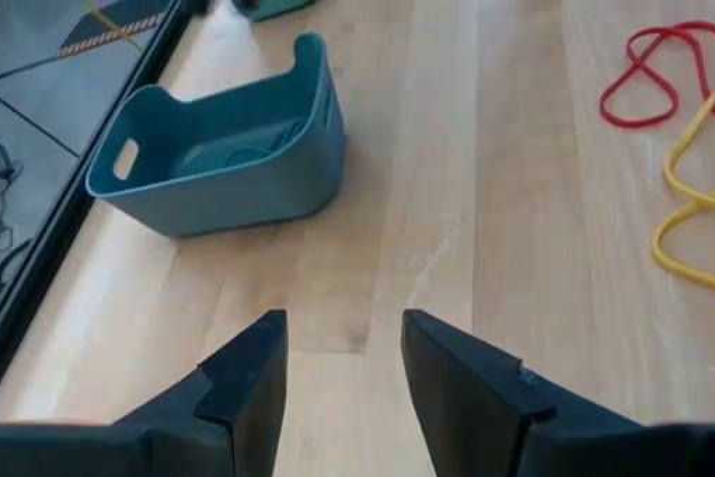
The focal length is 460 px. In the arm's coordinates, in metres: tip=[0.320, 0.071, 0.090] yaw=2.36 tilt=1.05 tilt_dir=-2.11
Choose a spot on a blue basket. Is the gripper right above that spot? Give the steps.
Blue basket: pixel (240, 149)
Where the gripper would land: (428, 442)
Offset right in the image ≈ -0.097 m
Offset up in the image ≈ 0.208 m
Image right, in the arm's axes = (cos(yaw), sin(yaw)) = (cos(2.36), sin(2.36)) = (-0.710, 0.704)
Image up, in the arm's axes = (-sin(yaw), cos(yaw)) = (-0.704, -0.710)
Move = offset right × image right + offset up × image up = -0.097 × (-0.710, 0.704) + 0.208 × (-0.704, -0.710) = (-0.078, -0.216) m
Target = tip + move = (0.320, 0.071) + (-0.078, -0.216) = (0.242, -0.145) m
Length of the move = √((-0.078)² + (-0.216)²) = 0.230 m
Lined up (within 0.02 m)? 0.230 ≥ 0.02, so no
